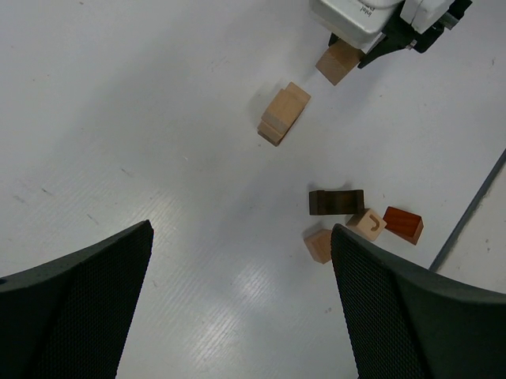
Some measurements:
Which side of the tan cube at (368, 224) do I nudge, left or right, so it ends up farther from the middle of the image?
Answer: left
From the point of view of a person staring straight into this camera, is the tan cube at (368, 224) toward their right or left?
Answer: left
